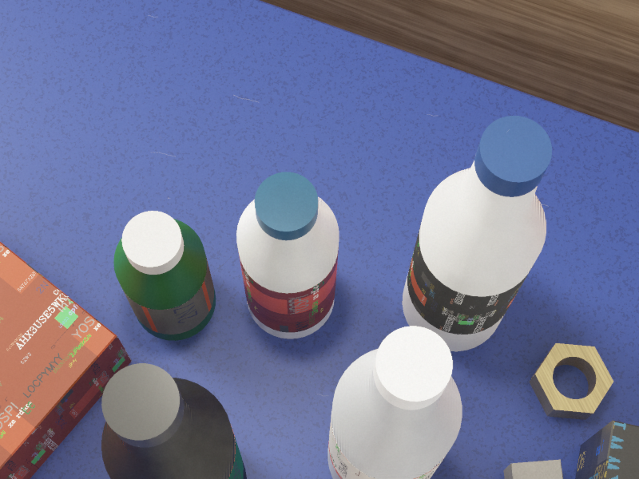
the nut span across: 0.04 meters.
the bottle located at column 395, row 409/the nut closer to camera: The bottle.
